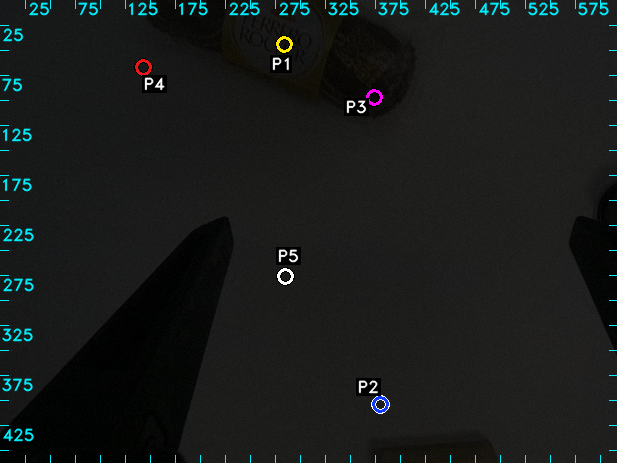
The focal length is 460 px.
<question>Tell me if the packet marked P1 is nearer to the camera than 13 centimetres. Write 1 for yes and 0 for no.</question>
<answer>0</answer>
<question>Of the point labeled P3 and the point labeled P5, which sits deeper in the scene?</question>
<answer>point labeled P5</answer>
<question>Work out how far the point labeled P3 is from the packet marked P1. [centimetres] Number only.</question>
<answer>4.1</answer>
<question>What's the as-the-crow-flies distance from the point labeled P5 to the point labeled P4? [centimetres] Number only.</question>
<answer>11.9</answer>
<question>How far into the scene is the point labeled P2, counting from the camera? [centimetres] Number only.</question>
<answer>24.4</answer>
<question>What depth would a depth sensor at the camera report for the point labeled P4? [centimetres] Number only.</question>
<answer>22.7</answer>
